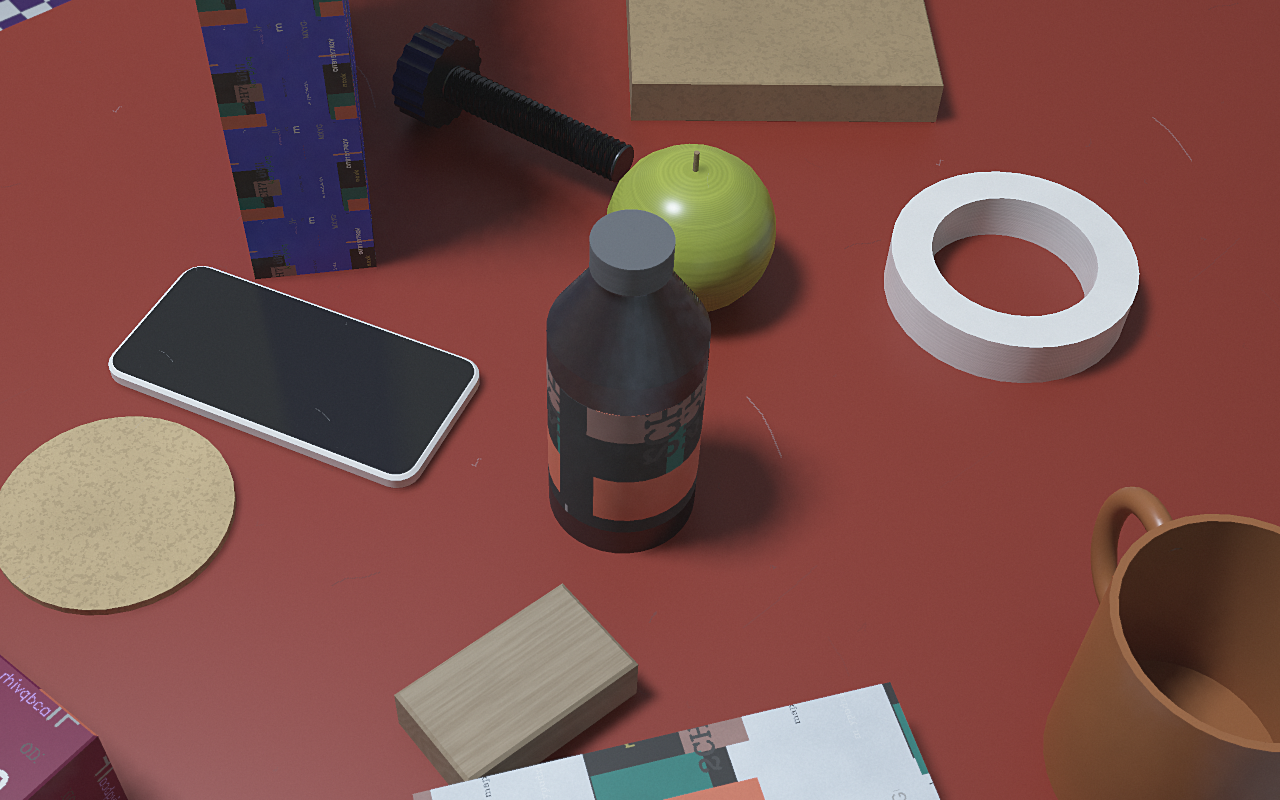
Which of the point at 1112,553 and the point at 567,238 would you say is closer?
the point at 1112,553

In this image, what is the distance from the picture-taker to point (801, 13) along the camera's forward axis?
850 mm

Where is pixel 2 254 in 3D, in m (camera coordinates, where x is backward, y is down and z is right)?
(-0.754, -0.068, -0.297)

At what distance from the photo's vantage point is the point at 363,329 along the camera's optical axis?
72.0cm

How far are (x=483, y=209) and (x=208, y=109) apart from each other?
159mm

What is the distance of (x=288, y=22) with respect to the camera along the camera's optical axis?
64.3 cm

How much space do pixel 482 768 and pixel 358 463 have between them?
0.521 ft

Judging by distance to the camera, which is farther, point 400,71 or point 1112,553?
point 400,71

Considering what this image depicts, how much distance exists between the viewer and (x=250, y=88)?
2.181 ft

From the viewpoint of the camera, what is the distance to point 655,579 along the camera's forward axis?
651 mm

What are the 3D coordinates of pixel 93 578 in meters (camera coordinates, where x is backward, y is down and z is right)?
(-0.637, 0.070, -0.215)

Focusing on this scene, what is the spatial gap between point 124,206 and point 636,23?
0.897 feet

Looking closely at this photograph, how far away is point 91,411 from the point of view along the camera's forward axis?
2.284 feet

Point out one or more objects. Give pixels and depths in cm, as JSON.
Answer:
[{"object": "bottle", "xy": [626, 389], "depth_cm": 57.9}]

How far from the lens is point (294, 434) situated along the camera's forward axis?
0.681 metres

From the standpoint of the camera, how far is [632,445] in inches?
23.75

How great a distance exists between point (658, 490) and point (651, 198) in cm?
14.0
